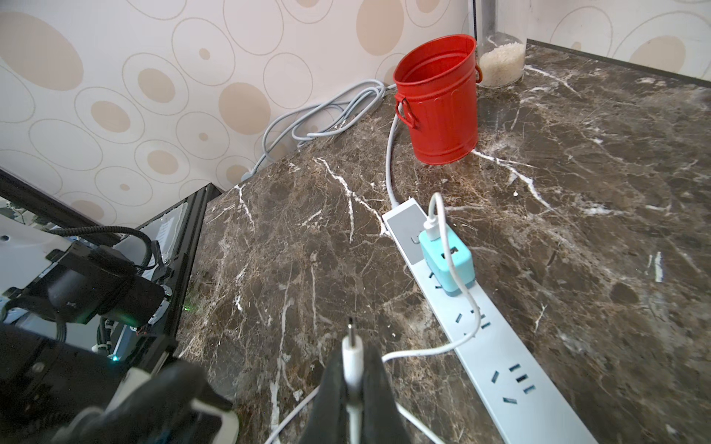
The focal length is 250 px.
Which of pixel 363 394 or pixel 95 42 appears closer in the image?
pixel 363 394

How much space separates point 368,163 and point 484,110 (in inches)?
7.59

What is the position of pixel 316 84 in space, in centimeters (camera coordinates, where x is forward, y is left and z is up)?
(55.4, 8.4, 28.3)

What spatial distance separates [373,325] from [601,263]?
206 millimetres

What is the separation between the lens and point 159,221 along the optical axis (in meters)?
0.60

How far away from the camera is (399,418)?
0.06 metres

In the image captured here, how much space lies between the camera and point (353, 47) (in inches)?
20.87

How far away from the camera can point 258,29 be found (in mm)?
470

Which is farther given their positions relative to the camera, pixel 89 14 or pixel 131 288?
pixel 89 14

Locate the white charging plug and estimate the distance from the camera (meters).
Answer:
(350, 346), 0.082 meters

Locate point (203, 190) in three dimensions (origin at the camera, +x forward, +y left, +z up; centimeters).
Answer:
(61.5, 37.3, 6.9)

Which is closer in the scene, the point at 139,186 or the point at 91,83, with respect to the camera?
the point at 91,83

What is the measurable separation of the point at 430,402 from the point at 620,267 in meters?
0.19

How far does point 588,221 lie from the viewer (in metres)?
0.23

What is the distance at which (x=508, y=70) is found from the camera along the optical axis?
381mm

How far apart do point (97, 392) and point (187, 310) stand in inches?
9.18

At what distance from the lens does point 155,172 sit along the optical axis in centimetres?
57.7

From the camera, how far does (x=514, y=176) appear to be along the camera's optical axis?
0.958 ft
